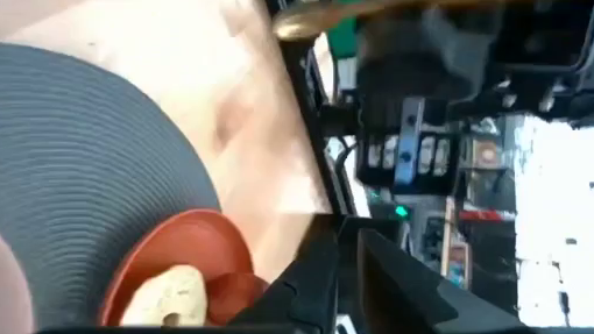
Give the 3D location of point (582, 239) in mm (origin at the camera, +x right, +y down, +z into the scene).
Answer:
(2599, 656, 3323)

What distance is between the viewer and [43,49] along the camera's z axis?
10.65 inches

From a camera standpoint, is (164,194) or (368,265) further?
(164,194)

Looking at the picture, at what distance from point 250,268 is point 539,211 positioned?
398.2 cm

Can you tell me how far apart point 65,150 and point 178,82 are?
13.9 centimetres

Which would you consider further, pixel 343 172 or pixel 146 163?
pixel 343 172

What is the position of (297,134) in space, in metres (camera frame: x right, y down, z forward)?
(0.001, -0.053, 0.622)

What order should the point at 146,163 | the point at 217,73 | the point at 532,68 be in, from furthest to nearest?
1. the point at 217,73
2. the point at 146,163
3. the point at 532,68

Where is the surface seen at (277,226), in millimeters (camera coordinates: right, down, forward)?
(-28, 87, 557)

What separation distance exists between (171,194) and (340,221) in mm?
351

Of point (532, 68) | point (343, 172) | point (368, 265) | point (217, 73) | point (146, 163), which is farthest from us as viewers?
point (343, 172)

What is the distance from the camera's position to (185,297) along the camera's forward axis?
34.4 centimetres

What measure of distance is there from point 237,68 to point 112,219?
0.24m

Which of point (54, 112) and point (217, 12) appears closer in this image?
point (54, 112)

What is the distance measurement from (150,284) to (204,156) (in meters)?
0.15

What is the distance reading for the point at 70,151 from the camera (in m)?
0.28

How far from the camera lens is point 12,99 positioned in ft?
0.82

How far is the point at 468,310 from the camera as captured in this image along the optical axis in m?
0.06

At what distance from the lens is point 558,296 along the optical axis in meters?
3.20

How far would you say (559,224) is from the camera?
11.412 feet

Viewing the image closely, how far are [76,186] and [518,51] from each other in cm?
30.7

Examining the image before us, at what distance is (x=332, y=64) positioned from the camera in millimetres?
711

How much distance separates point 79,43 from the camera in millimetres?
298
